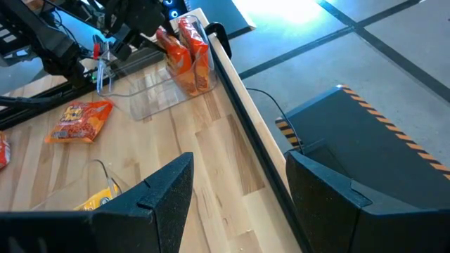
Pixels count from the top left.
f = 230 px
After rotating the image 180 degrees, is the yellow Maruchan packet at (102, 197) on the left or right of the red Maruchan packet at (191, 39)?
Right.
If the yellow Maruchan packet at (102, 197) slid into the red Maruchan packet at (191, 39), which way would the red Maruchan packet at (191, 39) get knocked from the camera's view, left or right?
Right.
